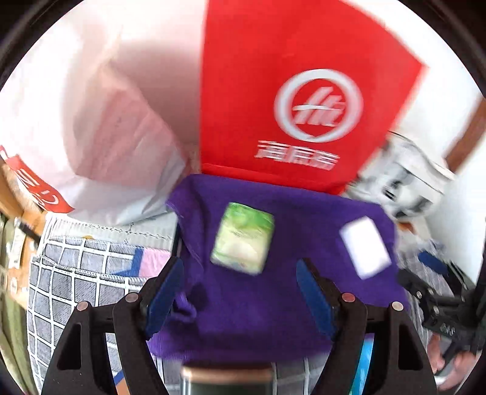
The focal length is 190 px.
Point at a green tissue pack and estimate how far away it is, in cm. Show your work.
Pixel: (243, 238)
Edges: (234, 269), (253, 208)
Size in the image = √((253 - 234)² + (269 - 208)²) = 64 px
Physical size ≈ 7.5 cm
Distance from the camera = focal length · physical size / size in the image = 190 · 7.5 / 64 = 22.3 cm
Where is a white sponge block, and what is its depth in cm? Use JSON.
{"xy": [364, 246], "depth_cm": 22.2}
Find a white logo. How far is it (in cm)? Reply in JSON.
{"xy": [304, 91], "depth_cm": 13.4}
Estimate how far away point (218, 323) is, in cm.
17.6
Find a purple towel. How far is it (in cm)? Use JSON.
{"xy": [258, 298], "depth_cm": 19.7}
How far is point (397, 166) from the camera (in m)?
0.22
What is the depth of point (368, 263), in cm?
21.0
